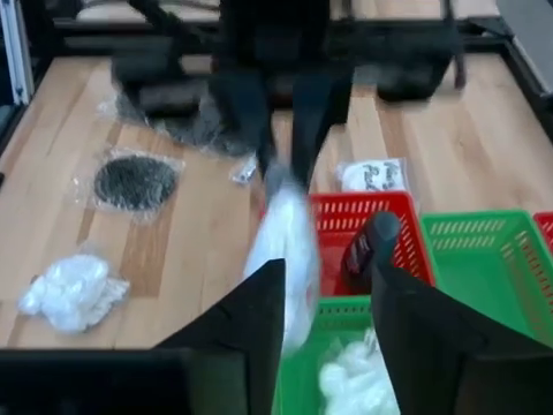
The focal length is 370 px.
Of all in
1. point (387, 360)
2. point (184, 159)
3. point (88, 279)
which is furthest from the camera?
point (184, 159)

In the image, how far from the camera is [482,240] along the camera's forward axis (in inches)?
14.88

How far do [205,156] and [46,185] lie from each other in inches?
7.55

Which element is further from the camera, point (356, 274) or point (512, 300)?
point (512, 300)

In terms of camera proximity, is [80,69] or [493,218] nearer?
[493,218]

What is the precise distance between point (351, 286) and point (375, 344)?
0.06 metres

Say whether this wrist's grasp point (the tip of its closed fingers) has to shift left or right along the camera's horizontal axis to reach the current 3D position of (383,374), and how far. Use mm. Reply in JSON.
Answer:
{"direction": "right", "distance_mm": 68}

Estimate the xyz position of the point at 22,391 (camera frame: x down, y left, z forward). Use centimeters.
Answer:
(1.8, 2.5, 3.7)

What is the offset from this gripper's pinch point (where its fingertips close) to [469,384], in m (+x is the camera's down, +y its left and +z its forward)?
(0.008, -0.014, -0.053)

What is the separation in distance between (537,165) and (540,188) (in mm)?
39

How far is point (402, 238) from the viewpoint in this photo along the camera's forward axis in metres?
0.37

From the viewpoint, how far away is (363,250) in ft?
1.02

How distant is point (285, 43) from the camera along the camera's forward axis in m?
0.20

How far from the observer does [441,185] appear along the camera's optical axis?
446mm

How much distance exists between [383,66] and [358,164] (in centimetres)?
23.9

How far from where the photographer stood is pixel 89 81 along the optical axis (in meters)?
0.57

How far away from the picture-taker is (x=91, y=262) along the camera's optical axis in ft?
1.21

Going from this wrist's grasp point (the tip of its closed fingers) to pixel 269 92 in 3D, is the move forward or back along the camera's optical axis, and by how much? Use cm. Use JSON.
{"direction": "forward", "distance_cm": 9.1}

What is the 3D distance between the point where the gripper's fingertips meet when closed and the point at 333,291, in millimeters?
275

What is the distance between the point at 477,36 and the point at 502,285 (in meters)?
0.44

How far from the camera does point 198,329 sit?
0.07m

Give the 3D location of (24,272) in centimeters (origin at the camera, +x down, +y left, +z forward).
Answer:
(6.7, 26.0, 39.4)

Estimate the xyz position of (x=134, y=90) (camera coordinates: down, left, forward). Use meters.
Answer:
(-0.066, 0.081, 0.215)

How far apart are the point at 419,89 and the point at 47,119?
50.6 cm

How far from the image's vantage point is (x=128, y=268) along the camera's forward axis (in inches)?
15.53

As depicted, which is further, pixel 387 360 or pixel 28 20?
pixel 28 20

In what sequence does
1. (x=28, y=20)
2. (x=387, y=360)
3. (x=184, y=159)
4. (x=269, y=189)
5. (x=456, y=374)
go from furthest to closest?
(x=28, y=20)
(x=184, y=159)
(x=269, y=189)
(x=387, y=360)
(x=456, y=374)
